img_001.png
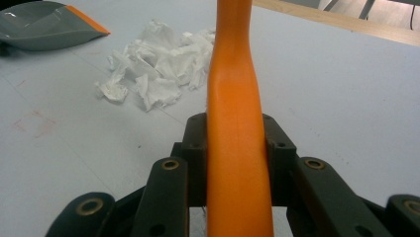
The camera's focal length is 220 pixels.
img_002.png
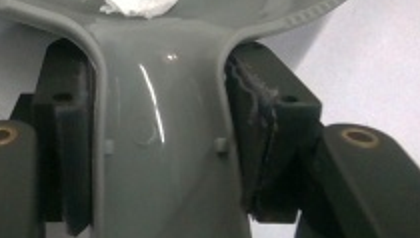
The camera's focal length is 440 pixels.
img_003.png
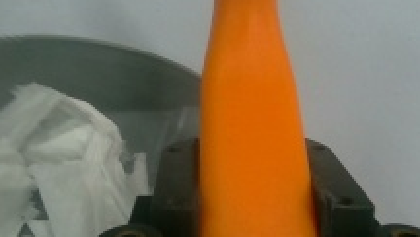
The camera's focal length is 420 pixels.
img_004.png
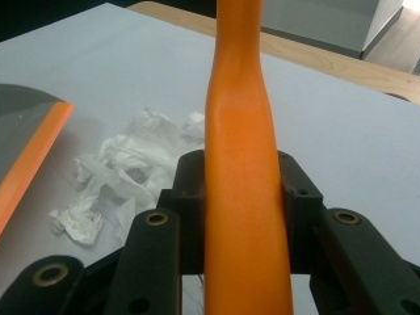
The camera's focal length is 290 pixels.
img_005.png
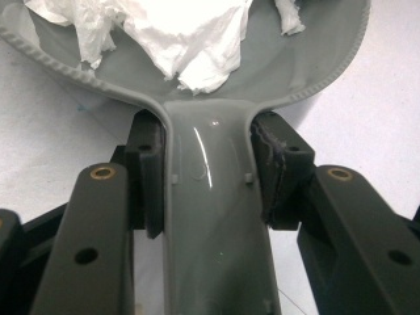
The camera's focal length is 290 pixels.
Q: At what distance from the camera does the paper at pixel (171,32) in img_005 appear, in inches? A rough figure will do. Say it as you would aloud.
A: Four inches
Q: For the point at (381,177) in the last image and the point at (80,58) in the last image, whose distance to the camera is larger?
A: The point at (381,177) in the last image
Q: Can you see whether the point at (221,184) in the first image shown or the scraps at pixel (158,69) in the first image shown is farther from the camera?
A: The scraps at pixel (158,69) in the first image shown
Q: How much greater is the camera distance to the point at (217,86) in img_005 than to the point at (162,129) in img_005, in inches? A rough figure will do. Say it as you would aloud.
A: One inch
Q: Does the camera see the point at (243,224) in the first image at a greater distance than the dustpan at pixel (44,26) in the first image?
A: No
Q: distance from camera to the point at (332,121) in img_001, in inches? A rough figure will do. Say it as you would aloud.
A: Nine inches
